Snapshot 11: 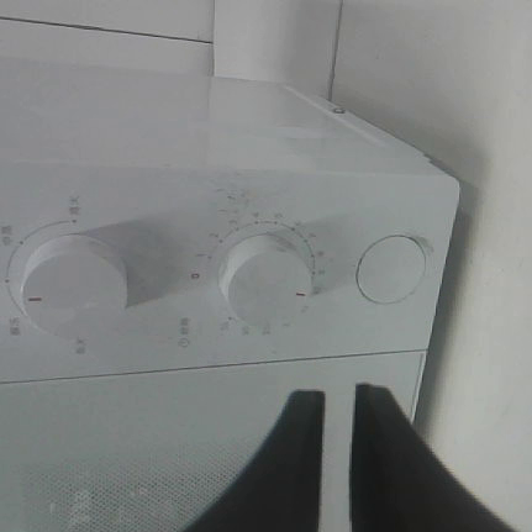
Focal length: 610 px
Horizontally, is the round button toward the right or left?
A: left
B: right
B
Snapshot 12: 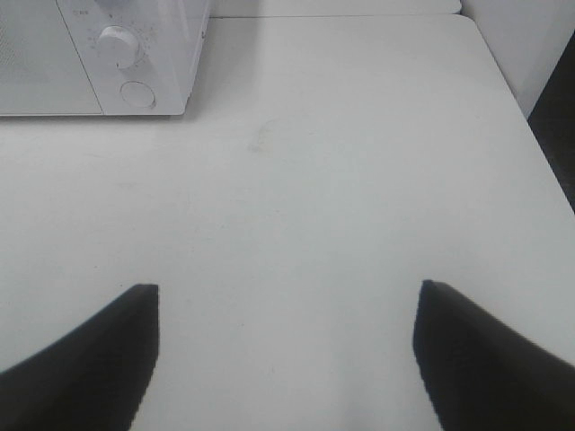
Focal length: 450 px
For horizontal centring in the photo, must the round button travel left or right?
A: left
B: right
B
